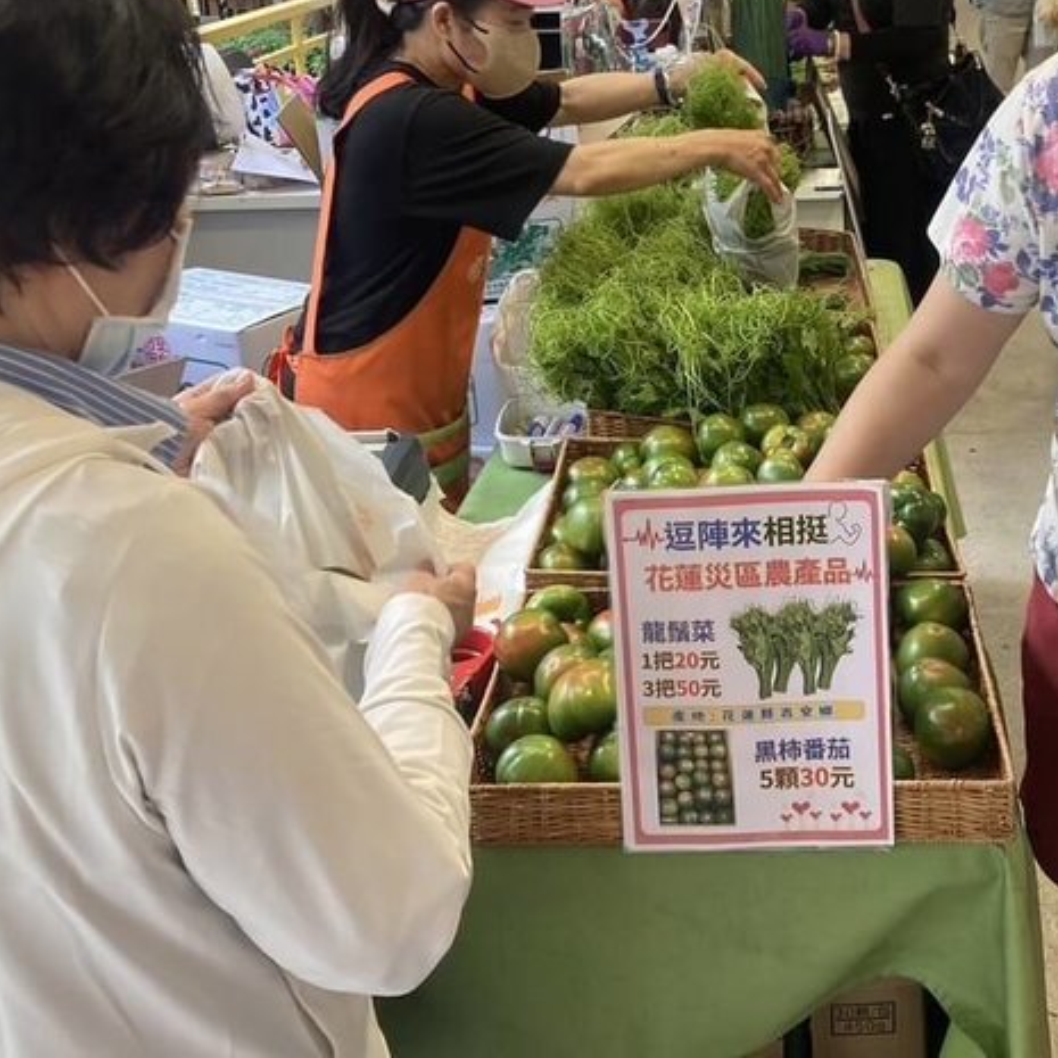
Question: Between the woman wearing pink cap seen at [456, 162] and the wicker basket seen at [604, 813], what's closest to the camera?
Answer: In the depth comparison of the woman wearing pink cap seen at [456, 162] and the wicker basket seen at [604, 813], the closer one is the wicker basket.

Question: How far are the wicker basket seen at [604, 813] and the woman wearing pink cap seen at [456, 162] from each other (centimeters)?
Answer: The 3D distance between the wicker basket seen at [604, 813] and the woman wearing pink cap seen at [456, 162] comes to 106.6 cm.

